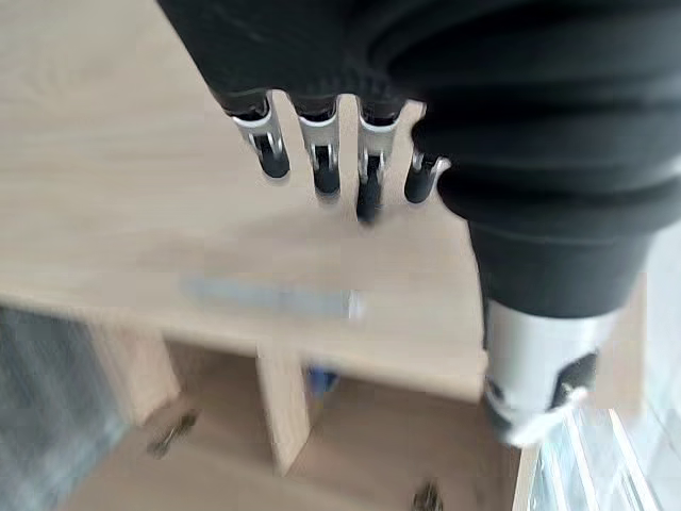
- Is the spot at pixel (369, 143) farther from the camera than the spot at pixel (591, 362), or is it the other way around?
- the spot at pixel (369, 143)
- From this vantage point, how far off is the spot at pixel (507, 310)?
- 7.5 cm
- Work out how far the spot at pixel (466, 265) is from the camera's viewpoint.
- 20.9 cm
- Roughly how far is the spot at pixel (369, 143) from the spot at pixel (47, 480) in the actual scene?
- 94.2 cm
